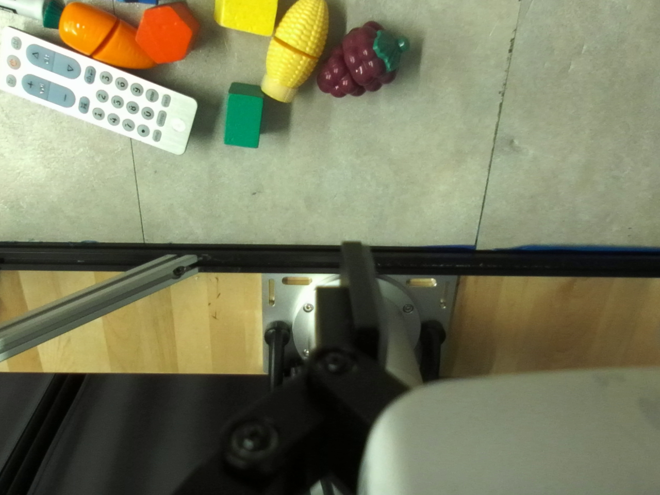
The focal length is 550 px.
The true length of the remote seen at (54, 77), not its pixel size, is 5.9 inches.
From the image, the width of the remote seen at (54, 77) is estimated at 1.8 inches.
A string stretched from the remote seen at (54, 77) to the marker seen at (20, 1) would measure 2.1 inches.
